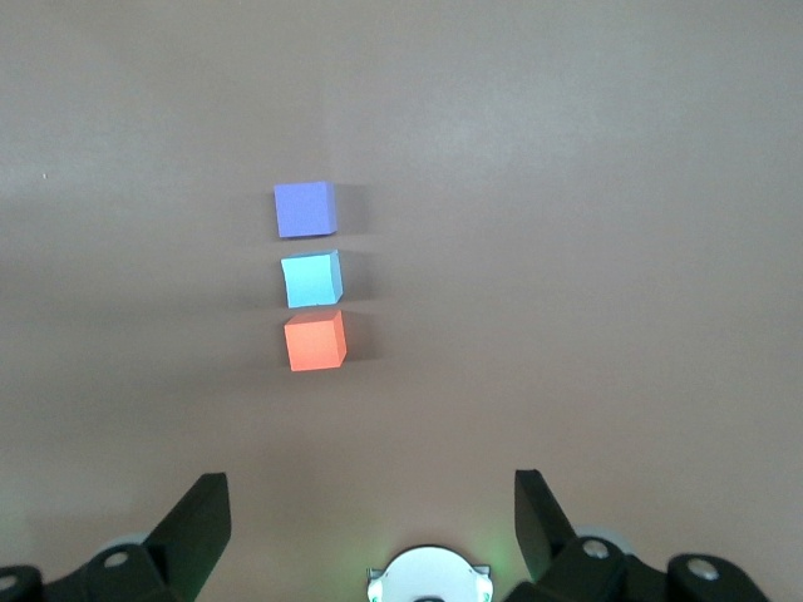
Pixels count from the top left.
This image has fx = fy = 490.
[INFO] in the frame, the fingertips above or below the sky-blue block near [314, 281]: below
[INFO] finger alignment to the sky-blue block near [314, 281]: left by 0.093 m, up by 0.037 m
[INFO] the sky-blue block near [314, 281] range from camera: 0.578 m
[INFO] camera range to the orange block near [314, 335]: 0.595 m
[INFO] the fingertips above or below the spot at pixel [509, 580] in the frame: above
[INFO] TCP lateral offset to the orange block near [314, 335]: left by 0.096 m
